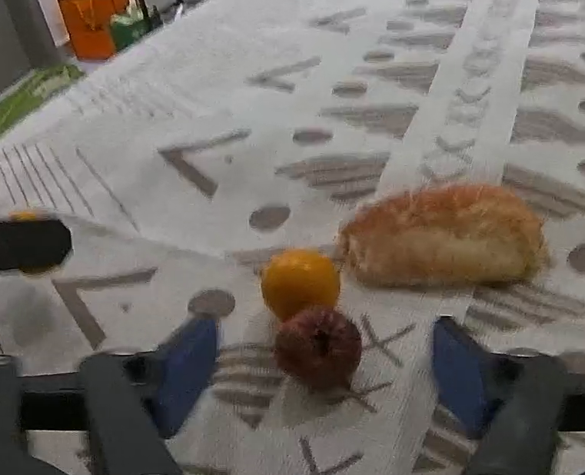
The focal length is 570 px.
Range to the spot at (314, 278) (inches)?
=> ~7.0 inches
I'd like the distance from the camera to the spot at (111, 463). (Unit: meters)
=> ~0.064 meters
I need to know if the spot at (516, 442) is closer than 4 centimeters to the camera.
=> no
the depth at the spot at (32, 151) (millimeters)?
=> ~316 millimeters
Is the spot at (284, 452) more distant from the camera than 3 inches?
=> yes
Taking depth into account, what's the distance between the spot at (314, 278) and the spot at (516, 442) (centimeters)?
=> ~11.3 centimeters
